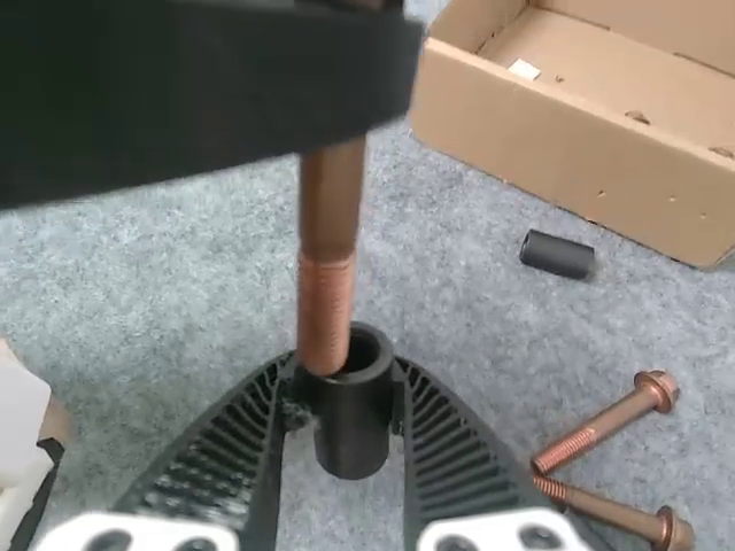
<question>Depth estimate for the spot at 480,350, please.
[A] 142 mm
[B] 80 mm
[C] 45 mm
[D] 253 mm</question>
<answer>D</answer>
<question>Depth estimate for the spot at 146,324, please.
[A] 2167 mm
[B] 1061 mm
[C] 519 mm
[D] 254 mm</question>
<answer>D</answer>
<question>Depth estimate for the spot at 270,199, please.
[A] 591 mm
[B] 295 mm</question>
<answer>B</answer>
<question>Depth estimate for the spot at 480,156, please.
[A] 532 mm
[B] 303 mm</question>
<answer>B</answer>
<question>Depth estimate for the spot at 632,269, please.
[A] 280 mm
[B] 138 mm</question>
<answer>A</answer>
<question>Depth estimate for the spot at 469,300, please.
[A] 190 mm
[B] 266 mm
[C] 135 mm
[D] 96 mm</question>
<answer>B</answer>
